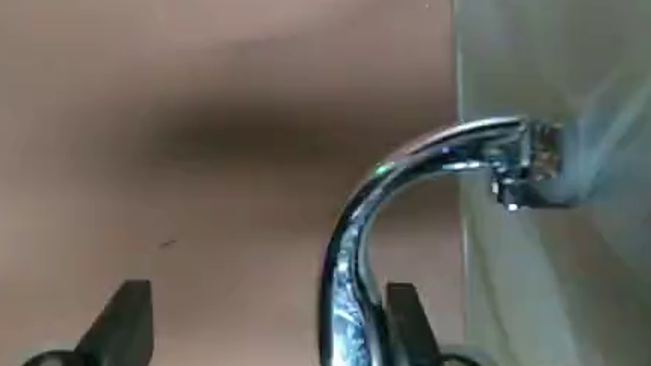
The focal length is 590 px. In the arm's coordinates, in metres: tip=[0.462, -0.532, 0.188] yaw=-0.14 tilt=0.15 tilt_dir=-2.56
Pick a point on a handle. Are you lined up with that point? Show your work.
Handle: at (349, 307)
Where the gripper would land: (327, 131)
Gap right in the picture ~ 0.022 m
Gap up in the picture ~ 0.013 m, ignoring height (the point only appears below the landing spot because of the viewpoint)
Picture right, in the arm's axes = (cos(yaw), sin(yaw)) = (cos(-0.14), sin(-0.14)) = (0.990, -0.140)
Picture up, in the arm's axes = (-sin(yaw), cos(yaw)) = (0.140, 0.990)
Move = gap right * picture right + gap up * picture up = 0.022 * (0.990, -0.140) + 0.013 * (0.140, 0.990) = (0.024, 0.010) m
Goal = tip + move = (0.462, -0.532) + (0.024, 0.010) = (0.486, -0.522) m
Length of the move = sqrt(0.024**2 + 0.010**2) = 0.026 m
Lined up (within 0.02 m)? 0.026 >= 0.02, so no
